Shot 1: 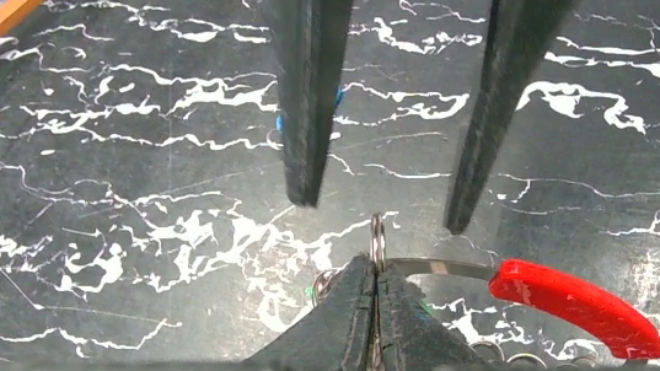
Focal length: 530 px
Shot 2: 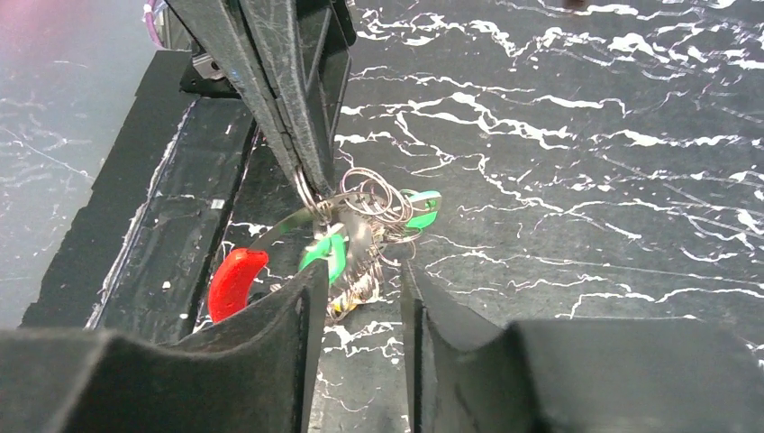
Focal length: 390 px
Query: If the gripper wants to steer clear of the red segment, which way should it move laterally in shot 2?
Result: right
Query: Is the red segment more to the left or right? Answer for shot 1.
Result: right
